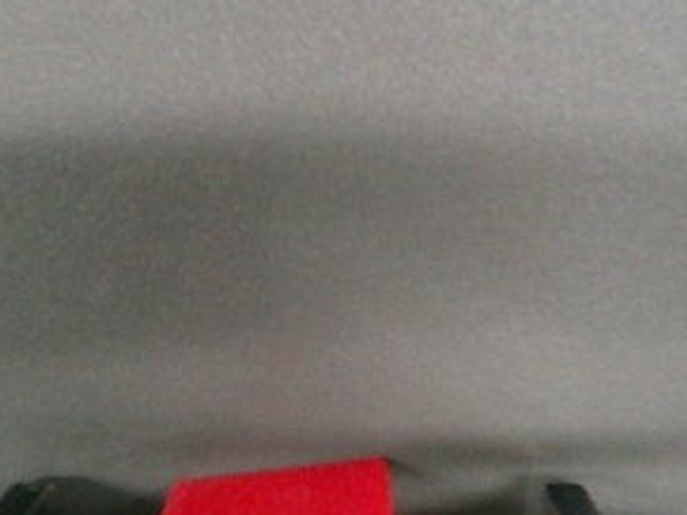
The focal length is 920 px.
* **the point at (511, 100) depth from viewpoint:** 13.6 cm.
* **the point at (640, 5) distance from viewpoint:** 13.3 cm.
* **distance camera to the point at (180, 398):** 14.7 cm.
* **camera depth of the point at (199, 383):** 14.7 cm.
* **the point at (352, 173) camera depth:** 13.8 cm.
